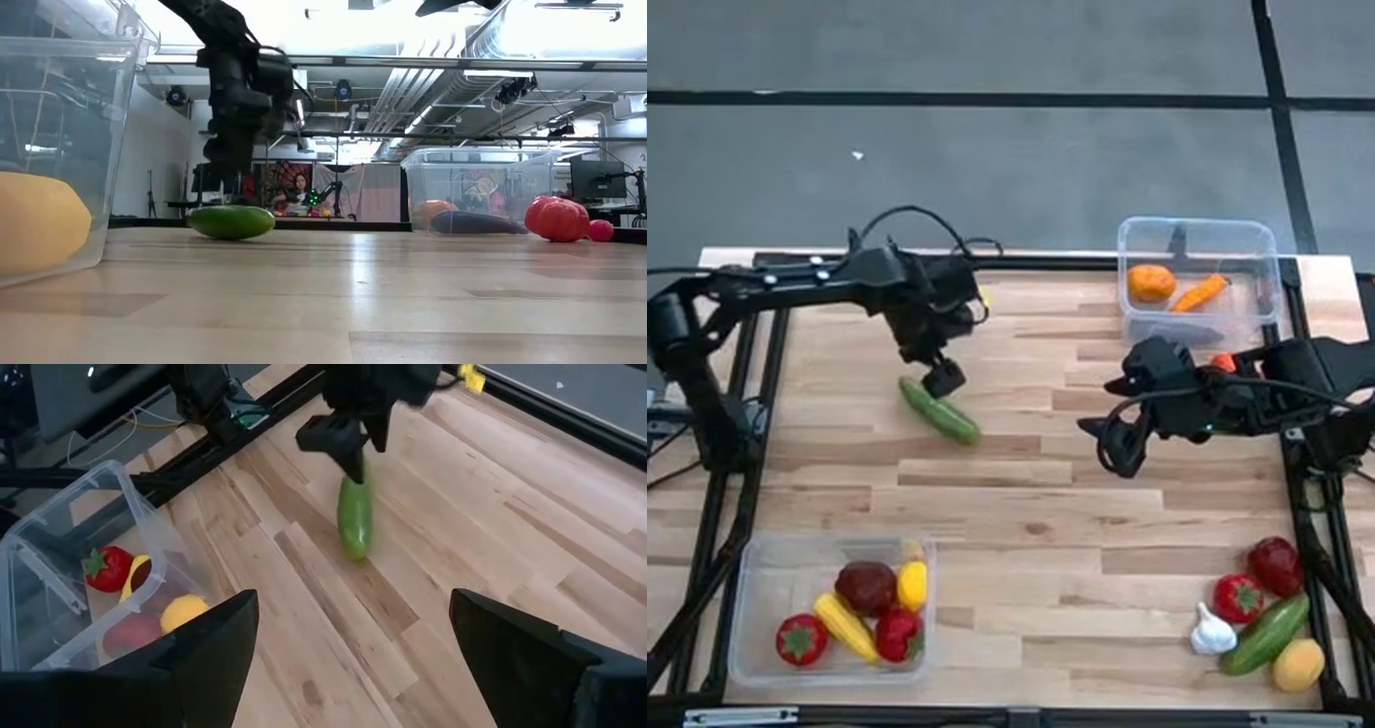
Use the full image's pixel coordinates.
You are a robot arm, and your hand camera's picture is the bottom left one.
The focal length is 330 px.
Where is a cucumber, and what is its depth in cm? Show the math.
Location: (353, 520)
Edge pixels: (337, 512), (372, 512)
Span in the image = 372 - 337 = 35 px
True span ≈ 4.6 cm
Distance from the camera = focal length * true span / span in the image = 330 * 4.6 / 35 = 43.4 cm
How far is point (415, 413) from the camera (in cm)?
54.0
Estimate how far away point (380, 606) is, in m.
0.404
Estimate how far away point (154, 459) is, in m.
0.688
